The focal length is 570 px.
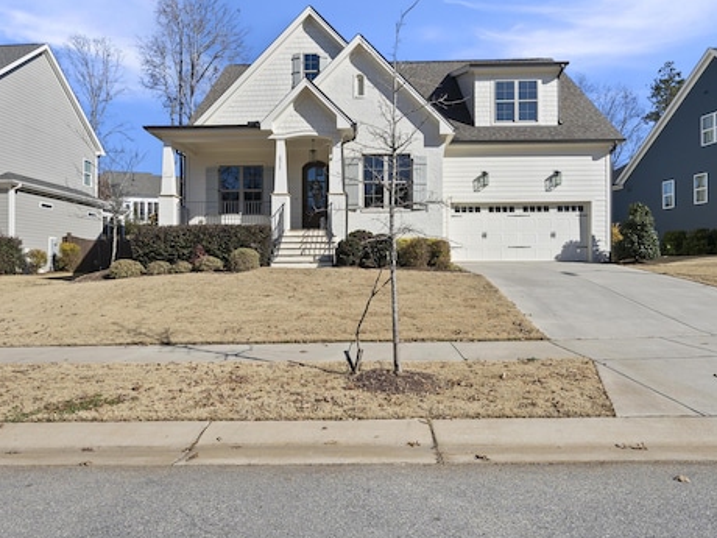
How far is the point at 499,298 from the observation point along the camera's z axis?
1252 cm

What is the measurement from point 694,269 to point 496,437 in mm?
15773

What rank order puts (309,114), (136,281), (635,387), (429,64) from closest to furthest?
(635,387) → (136,281) → (309,114) → (429,64)

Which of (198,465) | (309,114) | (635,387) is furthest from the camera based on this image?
(309,114)

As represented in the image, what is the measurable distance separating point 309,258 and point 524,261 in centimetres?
833

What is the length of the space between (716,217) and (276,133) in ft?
67.6

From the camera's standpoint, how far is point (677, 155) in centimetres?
2896

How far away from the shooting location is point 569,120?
22530 millimetres

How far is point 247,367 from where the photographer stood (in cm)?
756

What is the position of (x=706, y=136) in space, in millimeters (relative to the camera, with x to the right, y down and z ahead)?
(16197, -6167, 26928)

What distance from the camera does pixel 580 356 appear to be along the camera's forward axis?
8041mm

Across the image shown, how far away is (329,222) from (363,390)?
12943 millimetres

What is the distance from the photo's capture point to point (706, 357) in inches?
308

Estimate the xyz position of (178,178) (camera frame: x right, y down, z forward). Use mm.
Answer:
(-6971, -3501, 22059)

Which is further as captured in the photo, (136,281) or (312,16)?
(312,16)

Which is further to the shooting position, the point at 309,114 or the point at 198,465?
the point at 309,114

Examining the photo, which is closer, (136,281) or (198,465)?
(198,465)

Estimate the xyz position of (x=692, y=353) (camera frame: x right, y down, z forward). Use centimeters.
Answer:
(469, 118, 812)

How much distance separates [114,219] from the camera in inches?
769

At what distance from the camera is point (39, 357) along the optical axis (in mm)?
8562

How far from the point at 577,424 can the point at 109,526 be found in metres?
3.99

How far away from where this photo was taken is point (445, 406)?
5801 millimetres

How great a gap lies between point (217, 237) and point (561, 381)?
1223 cm
